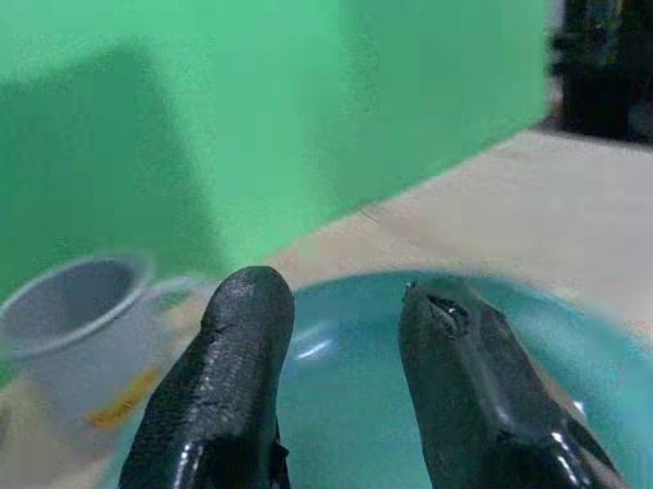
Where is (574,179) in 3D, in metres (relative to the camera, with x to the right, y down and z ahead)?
(0.199, -0.052, 0.430)

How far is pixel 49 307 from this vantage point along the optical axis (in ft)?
0.957

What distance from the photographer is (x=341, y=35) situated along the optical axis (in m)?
0.391

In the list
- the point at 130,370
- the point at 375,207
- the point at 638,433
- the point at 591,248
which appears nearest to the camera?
the point at 638,433

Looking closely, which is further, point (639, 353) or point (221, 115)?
point (221, 115)

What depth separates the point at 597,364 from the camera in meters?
0.223

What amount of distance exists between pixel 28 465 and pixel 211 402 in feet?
0.940

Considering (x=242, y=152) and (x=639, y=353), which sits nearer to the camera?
(x=639, y=353)

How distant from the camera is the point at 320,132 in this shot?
0.409m

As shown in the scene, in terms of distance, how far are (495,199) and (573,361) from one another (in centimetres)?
22.2

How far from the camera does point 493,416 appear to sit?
0.062 metres

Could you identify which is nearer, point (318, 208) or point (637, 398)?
point (637, 398)

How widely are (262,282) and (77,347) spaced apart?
0.187m

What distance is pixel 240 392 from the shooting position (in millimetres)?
63

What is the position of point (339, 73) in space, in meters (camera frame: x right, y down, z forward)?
(0.009, -0.130, 0.401)

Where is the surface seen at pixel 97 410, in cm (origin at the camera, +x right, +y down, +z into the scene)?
(-11.5, 8.4, 25.6)

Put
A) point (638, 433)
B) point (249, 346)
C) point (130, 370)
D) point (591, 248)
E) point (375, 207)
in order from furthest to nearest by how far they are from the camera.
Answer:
point (375, 207), point (591, 248), point (130, 370), point (638, 433), point (249, 346)

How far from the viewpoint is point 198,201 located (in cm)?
37.2

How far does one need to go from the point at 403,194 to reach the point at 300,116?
12.6 centimetres

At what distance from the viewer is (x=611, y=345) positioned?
224mm

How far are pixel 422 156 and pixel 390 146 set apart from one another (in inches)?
1.57

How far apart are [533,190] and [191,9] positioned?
292 mm

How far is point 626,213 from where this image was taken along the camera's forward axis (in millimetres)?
374
